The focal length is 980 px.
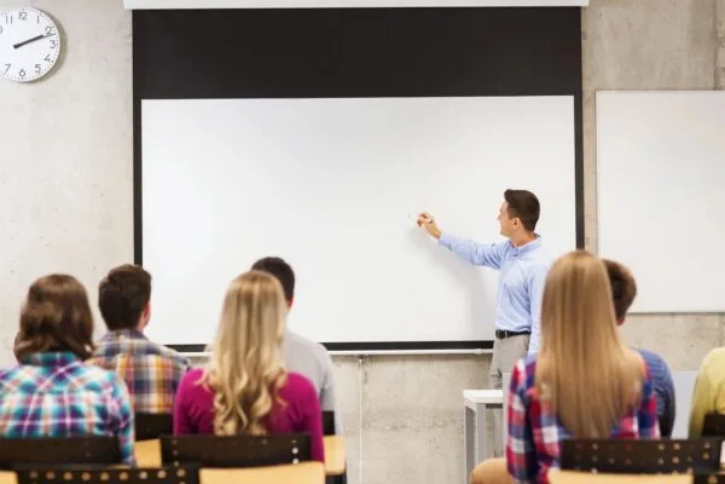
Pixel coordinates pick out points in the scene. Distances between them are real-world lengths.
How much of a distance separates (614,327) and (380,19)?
3.84 meters

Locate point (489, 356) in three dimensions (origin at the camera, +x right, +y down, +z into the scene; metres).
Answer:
(0.79, 0.71, 6.09)

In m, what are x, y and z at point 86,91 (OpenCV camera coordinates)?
(-1.72, -0.94, 6.10)

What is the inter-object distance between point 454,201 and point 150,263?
6.31 feet

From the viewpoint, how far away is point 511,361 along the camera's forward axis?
18.9ft

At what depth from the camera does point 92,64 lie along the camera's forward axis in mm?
6102

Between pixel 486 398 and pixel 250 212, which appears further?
pixel 250 212

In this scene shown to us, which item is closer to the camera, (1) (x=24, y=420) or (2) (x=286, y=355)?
(1) (x=24, y=420)

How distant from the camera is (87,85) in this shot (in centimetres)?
610

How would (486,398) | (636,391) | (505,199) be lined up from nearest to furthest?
(636,391) → (486,398) → (505,199)

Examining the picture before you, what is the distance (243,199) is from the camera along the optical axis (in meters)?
6.05

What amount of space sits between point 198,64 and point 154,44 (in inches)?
12.0

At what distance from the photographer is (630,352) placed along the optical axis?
2762mm

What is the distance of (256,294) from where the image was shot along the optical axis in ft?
9.43

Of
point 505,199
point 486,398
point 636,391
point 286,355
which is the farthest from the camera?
point 505,199

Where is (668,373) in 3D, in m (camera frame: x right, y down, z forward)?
(0.97, 0.42, 3.11)

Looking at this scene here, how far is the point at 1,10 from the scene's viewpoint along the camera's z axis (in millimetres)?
6043

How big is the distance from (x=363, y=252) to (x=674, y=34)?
2.41 m

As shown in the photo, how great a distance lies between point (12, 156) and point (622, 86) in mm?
3842

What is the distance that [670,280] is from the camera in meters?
6.18

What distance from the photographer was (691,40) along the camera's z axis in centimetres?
621

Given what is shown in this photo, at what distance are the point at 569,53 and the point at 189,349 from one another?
119 inches
